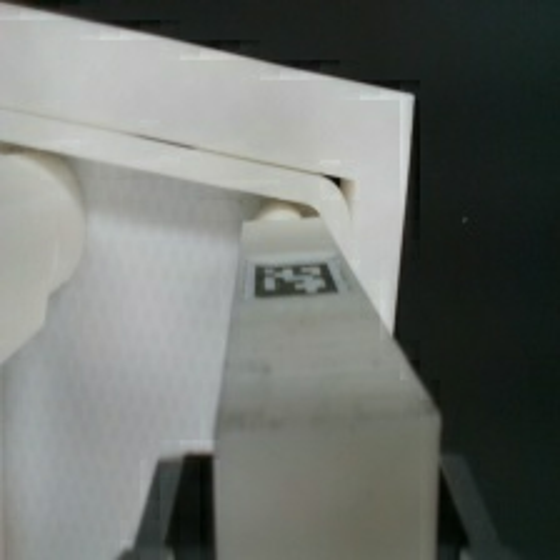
I need to know: is pixel (213, 271) over 400 mm from the camera?
A: No
B: Yes
Answer: A
What's the distance to pixel (13, 446) from the camera position?
A: 261 mm
B: 368 mm
C: 185 mm
Answer: C
How far off is pixel (348, 258) from whoever took this picture?
A: 155 mm
B: 91 mm
Answer: A
